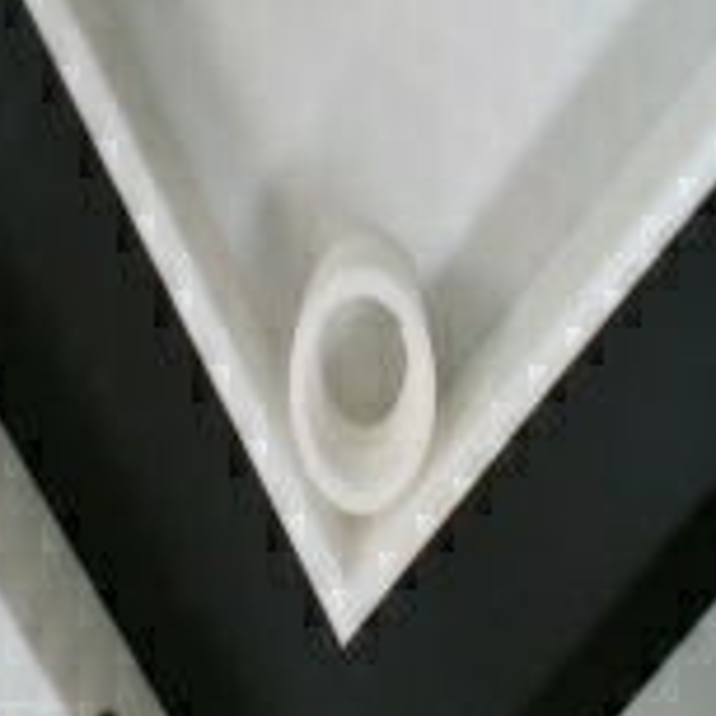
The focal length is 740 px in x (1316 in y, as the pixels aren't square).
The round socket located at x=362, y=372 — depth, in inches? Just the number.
7.1

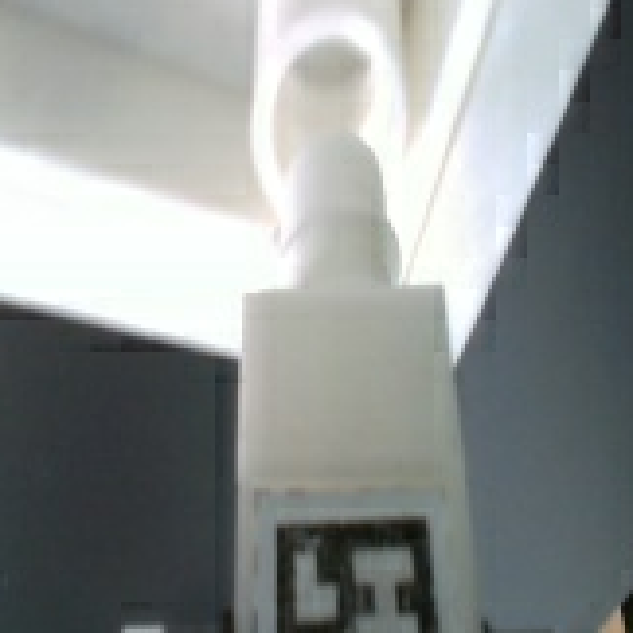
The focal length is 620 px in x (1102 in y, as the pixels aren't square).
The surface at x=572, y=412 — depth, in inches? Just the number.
9.0

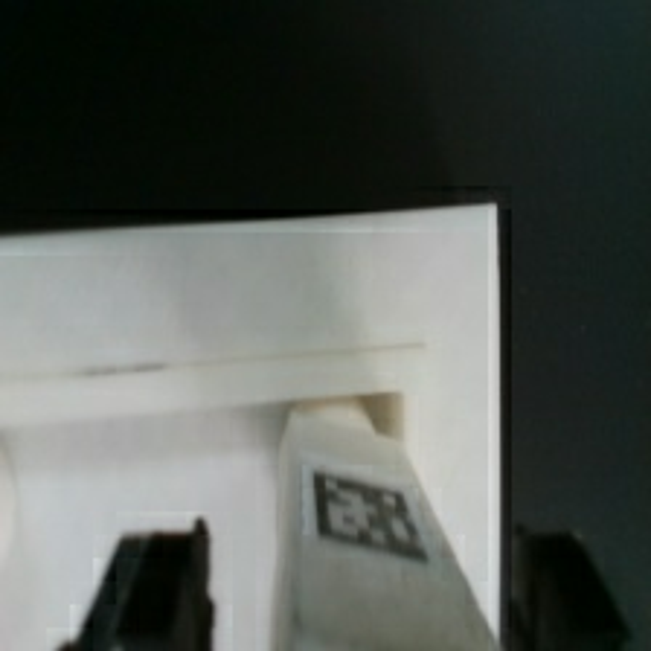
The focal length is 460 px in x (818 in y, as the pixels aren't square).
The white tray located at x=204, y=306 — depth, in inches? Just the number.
4.7

